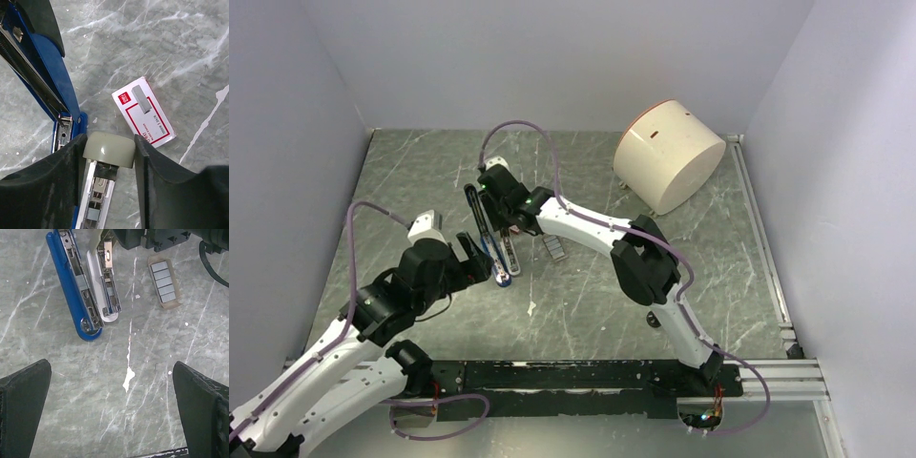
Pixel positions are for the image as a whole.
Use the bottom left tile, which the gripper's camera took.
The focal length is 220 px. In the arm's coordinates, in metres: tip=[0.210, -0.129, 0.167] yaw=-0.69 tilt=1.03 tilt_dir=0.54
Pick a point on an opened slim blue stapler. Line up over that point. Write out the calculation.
Opened slim blue stapler: pixel (72, 291)
Spot straight below the gripper: (57, 356)
Gap right in the image: about 0.015 m
Gap up in the image: about 0.086 m
Image right, in the arm's axes = (cos(yaw), sin(yaw)) = (cos(-0.69), sin(-0.69)) = (0.771, -0.637)
Image up, in the arm's axes = (-sin(yaw), cos(yaw)) = (0.637, 0.771)
Move = gap right * image right + gap up * image up = 0.015 * (0.771, -0.637) + 0.086 * (0.637, 0.771) = (0.066, 0.057) m
New position = tip + move = (0.210, -0.129) + (0.066, 0.057) = (0.276, -0.072) m
Distance to move = sqrt(0.066^2 + 0.057^2) = 0.087 m
Already lined up (within 0.02 m)? 0.087 >= 0.02, so no
